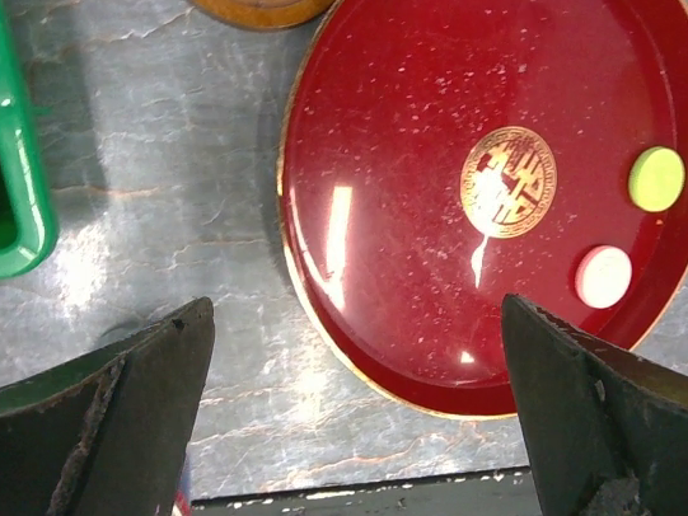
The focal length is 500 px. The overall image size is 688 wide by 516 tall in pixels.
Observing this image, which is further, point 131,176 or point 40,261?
point 131,176

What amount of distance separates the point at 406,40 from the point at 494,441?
0.280 meters

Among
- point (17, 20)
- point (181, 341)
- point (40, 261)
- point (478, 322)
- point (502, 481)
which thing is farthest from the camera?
point (502, 481)

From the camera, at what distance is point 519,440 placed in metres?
0.367

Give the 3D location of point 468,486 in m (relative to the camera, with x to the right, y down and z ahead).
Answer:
(0.091, 0.166, 0.361)

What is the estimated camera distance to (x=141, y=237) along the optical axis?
0.262 meters

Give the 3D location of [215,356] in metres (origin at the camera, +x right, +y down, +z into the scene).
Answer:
(-0.073, 0.056, 0.288)

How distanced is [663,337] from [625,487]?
1.229ft

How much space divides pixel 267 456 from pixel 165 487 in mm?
205

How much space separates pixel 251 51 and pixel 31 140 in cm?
11.7

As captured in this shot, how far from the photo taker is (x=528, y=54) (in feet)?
0.970

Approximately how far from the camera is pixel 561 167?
1.052 feet

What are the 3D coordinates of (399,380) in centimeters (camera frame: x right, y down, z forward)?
(3.5, 7.7, 31.4)

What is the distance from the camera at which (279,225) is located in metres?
0.281

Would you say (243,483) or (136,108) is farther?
(243,483)

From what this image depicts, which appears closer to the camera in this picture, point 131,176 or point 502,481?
point 131,176

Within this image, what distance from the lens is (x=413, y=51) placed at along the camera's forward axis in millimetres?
276

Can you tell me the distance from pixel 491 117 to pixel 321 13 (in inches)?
4.62

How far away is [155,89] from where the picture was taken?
0.816 ft

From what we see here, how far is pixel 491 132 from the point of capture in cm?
30.1

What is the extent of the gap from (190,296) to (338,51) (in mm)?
155

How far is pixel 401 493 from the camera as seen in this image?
0.345m

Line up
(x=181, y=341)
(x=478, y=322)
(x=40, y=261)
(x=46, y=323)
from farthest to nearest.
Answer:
(x=478, y=322)
(x=46, y=323)
(x=40, y=261)
(x=181, y=341)
